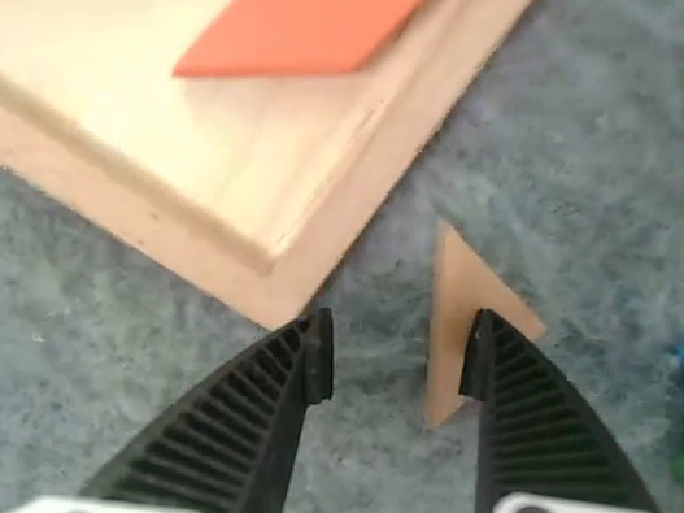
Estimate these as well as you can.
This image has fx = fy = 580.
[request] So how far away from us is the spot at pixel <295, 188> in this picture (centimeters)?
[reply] 12.4cm
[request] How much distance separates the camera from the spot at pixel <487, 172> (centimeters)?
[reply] 12.5cm
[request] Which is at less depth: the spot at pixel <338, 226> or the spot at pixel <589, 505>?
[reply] The spot at pixel <589, 505>
